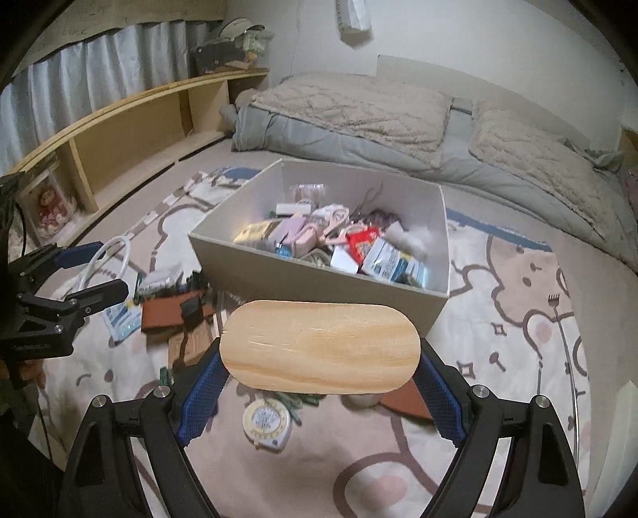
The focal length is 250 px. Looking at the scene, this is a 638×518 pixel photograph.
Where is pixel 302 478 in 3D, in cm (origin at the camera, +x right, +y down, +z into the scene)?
(-1.9, 19.8, 17.7)

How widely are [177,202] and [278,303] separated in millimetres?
535

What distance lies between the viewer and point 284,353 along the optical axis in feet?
0.304

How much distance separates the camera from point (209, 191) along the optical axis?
1.741 ft

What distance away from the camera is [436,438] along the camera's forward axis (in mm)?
201

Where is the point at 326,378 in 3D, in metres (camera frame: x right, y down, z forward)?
(0.002, 0.041, 0.090)

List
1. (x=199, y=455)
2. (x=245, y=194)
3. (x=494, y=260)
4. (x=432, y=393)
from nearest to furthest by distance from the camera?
(x=432, y=393)
(x=199, y=455)
(x=245, y=194)
(x=494, y=260)

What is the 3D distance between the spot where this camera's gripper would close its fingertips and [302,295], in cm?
13.9

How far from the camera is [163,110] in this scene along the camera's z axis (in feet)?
2.404

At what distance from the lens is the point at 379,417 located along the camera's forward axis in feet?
0.736

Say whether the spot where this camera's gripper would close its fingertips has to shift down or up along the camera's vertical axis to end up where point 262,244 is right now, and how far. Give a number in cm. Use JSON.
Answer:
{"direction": "up", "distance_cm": 8.0}

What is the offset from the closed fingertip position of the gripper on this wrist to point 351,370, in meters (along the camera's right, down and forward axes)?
(0.011, 0.001, -0.038)

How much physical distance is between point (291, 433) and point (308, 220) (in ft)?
1.008

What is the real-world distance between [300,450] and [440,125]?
36.55 inches

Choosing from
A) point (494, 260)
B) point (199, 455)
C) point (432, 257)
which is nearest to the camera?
point (199, 455)

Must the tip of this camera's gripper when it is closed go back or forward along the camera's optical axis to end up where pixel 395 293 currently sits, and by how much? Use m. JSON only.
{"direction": "forward", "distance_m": 0.085}

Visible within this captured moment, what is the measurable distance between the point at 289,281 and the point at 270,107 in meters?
0.741

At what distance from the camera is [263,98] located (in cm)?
69.4

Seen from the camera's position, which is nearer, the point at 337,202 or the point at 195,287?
the point at 195,287

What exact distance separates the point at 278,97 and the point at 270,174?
518 millimetres

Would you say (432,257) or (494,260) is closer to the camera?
(432,257)

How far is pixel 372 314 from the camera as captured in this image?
4.03 inches

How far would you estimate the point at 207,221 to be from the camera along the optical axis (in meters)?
0.305

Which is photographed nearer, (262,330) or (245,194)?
(262,330)

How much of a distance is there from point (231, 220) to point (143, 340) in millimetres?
227

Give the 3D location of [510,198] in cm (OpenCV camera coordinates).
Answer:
(60.9, -24.5, 59.3)

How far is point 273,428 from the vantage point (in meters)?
0.205
